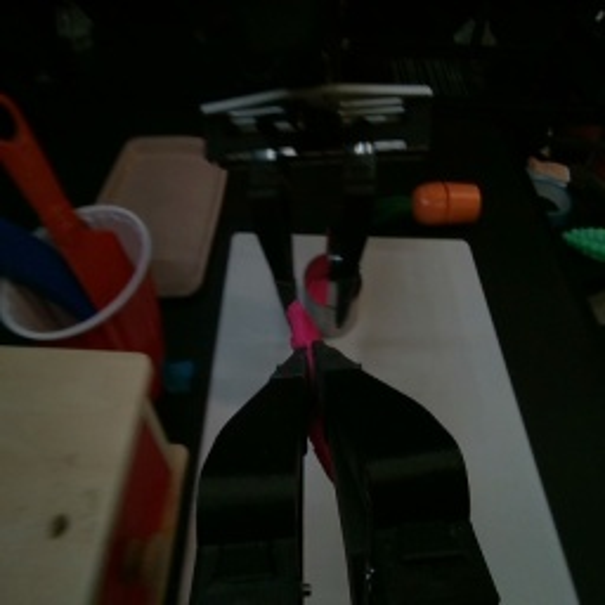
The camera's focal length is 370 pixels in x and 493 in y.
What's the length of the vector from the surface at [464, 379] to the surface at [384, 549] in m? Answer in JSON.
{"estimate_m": 0.278}
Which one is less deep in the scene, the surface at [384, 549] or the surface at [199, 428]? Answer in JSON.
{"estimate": "surface at [384, 549]"}
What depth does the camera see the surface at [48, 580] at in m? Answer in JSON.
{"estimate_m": 0.159}
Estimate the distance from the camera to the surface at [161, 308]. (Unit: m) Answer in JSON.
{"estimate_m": 0.356}
